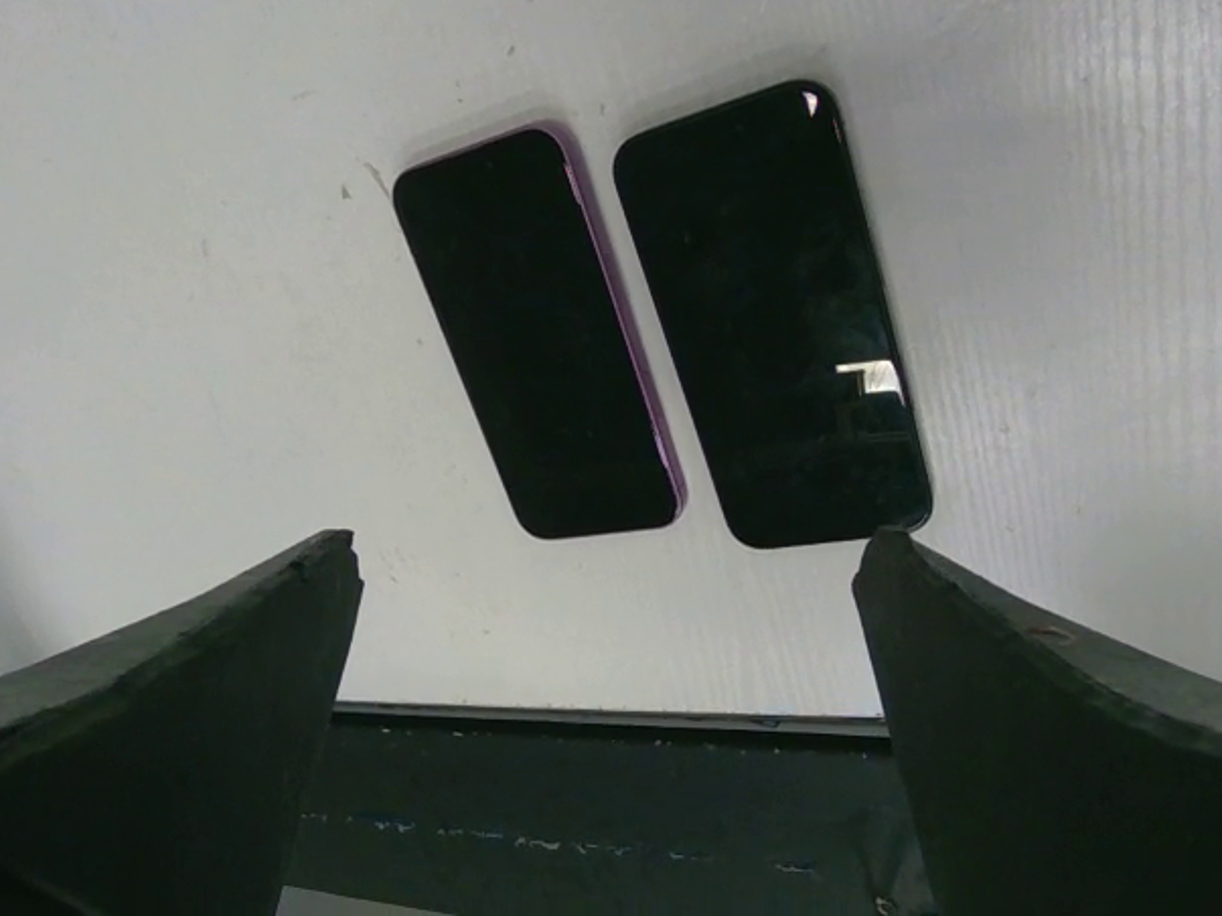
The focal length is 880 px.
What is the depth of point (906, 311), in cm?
26.8
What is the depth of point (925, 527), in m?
0.293
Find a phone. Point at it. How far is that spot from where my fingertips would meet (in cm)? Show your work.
Where the fingertips would meet: at (611, 541), depth ≈ 14.9 cm
Phone: at (740, 197), depth ≈ 26.6 cm
Forward = object depth - fingertip depth = 26.6 - 14.9 = 11.7 cm
Right of the fingertips ≈ 3.8 cm
Down from the fingertips ≈ -9.1 cm
Total distance = sqrt(forward^2 + right^2 + down^2) = sqrt(11.7^2 + 3.8^2 + (-9.1)^2) = 15.3 cm
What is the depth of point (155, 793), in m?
0.067
